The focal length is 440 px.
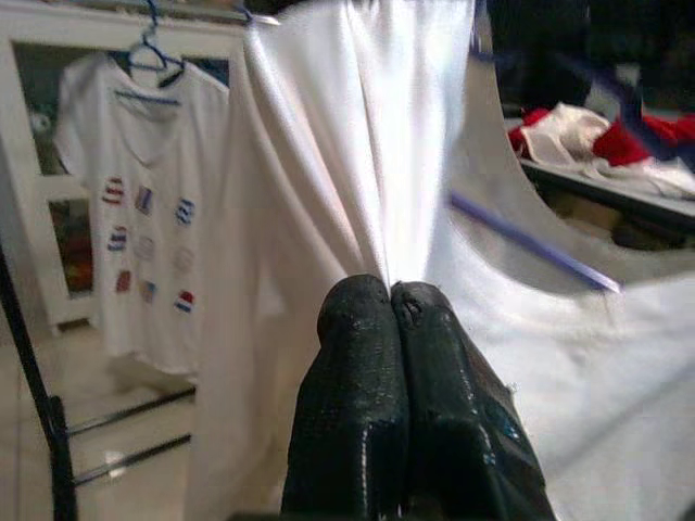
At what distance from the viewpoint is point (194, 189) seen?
775mm

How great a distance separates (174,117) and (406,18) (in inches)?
27.46

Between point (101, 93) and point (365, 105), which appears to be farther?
point (101, 93)

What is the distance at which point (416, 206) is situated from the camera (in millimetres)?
120

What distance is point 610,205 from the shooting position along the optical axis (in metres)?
0.75

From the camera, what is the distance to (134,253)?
2.806ft

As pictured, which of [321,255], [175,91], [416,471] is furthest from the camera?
[175,91]

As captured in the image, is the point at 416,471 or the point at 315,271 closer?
the point at 416,471

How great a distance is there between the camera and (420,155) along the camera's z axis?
0.420 feet

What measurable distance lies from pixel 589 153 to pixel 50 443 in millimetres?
1207

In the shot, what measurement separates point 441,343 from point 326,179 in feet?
0.20

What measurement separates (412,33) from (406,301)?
0.319ft

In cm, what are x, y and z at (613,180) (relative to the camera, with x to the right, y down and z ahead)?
(47.1, -14.8, 79.6)

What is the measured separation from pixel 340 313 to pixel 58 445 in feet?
3.63

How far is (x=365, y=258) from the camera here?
0.349 feet

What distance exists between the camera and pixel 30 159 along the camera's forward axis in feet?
3.41

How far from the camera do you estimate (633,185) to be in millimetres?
772

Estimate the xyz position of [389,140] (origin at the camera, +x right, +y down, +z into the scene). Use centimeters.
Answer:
(1.0, -3.4, 12.5)

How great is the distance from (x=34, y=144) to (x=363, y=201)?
1.24 metres

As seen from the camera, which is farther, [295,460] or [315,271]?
[315,271]

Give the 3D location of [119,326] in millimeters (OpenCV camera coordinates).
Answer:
(-479, 131, 897)

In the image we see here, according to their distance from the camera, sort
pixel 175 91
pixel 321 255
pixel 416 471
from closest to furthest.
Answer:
pixel 416 471 < pixel 321 255 < pixel 175 91

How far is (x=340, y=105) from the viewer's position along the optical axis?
124mm
